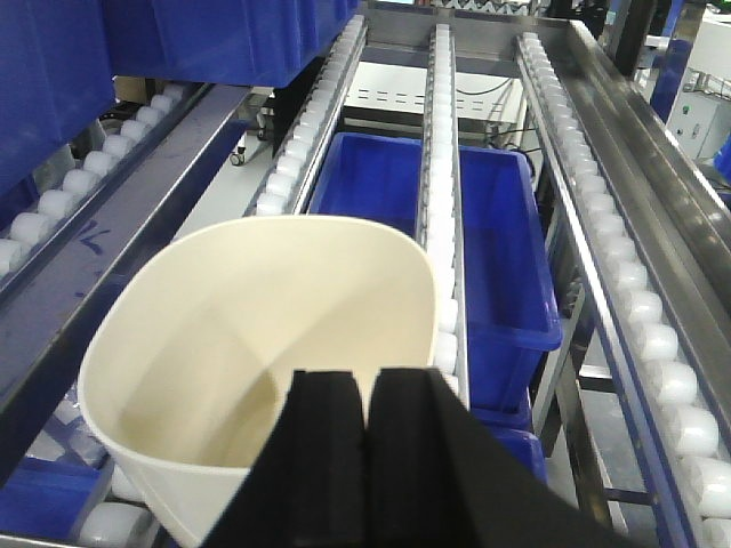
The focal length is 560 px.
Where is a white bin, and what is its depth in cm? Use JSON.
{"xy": [264, 331], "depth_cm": 29.5}
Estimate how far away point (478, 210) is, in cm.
107.1
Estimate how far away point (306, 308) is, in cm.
29.3
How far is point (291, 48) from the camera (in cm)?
63.3
